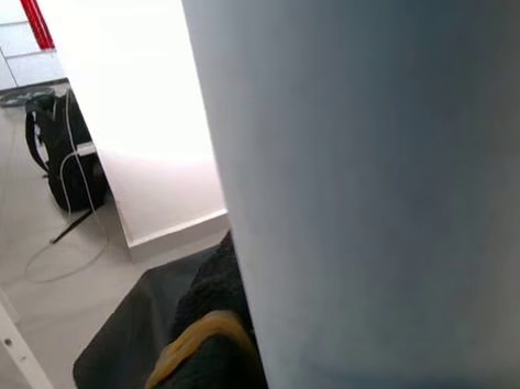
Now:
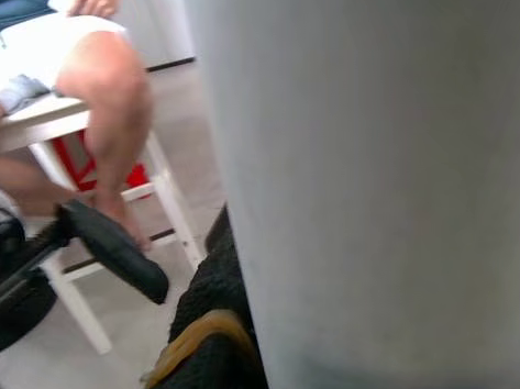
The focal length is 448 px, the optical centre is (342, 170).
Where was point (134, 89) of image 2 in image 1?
out of view
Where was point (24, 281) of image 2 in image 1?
out of view
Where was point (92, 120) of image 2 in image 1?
out of view
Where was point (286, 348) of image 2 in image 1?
moved
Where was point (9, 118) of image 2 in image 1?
out of view
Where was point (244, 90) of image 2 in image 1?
moved
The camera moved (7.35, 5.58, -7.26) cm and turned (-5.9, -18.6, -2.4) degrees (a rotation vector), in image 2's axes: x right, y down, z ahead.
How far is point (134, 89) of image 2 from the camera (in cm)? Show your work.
Match in image 1: out of view, so can't triangulate
Estimated depth ≈ 85.3 cm
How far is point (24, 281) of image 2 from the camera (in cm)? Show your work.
Match in image 1: out of view, so can't triangulate
Estimated depth ≈ 20.6 cm
